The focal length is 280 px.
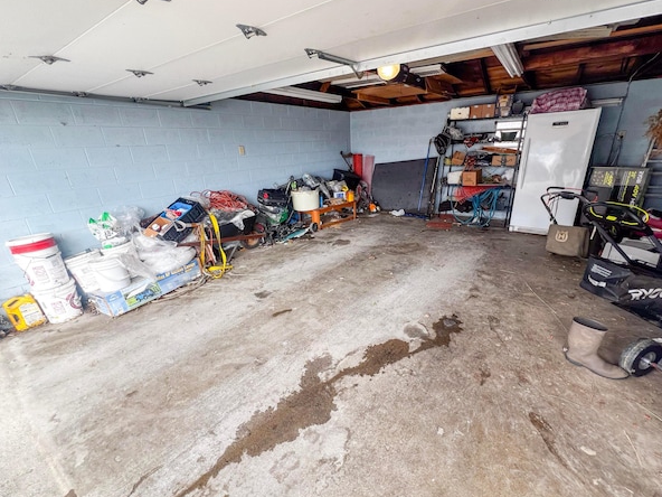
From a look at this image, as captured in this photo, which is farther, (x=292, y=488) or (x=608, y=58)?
(x=608, y=58)

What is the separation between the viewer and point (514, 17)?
154cm

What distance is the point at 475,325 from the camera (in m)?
2.24

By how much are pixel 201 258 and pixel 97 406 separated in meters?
1.90

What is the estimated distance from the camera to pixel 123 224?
3295mm

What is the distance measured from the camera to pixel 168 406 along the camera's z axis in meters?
1.72

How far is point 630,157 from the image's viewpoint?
3945mm

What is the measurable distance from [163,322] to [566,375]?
3116 millimetres

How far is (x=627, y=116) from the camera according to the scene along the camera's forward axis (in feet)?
12.8

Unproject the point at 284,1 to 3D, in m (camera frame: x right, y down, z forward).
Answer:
(-0.20, -1.09, 1.27)

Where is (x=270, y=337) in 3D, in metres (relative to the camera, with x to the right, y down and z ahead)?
(-0.48, 0.71, 2.28)

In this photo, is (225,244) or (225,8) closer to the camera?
(225,8)

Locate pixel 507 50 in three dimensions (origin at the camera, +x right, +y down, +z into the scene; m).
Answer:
(1.58, -1.76, 2.50)

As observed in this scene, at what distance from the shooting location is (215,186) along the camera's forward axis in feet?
14.2

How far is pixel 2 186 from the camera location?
8.70 feet

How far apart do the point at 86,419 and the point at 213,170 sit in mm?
3369

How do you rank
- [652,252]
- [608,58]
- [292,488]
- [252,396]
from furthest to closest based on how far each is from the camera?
[608,58] → [652,252] → [252,396] → [292,488]

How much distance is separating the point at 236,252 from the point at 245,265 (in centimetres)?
57

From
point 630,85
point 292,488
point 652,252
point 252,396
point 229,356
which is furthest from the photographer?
point 630,85

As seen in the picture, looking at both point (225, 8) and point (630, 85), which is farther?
point (630, 85)

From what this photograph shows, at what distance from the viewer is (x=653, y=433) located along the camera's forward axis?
1354 millimetres

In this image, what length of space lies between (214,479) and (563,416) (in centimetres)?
179

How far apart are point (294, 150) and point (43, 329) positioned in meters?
4.25
